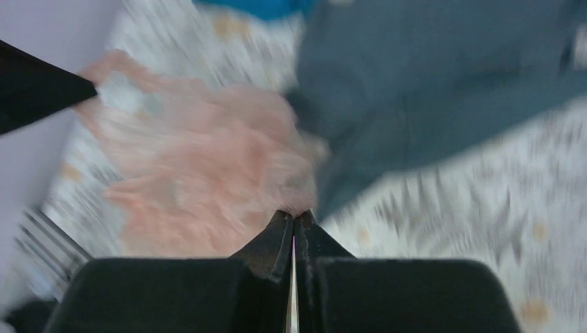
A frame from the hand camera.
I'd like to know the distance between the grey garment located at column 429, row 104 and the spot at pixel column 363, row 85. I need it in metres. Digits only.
0.073
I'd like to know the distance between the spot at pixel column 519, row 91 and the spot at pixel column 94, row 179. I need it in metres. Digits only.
0.662
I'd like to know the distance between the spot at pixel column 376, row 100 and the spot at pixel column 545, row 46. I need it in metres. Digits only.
0.173
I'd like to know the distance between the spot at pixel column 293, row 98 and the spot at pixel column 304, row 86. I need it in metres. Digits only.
0.019
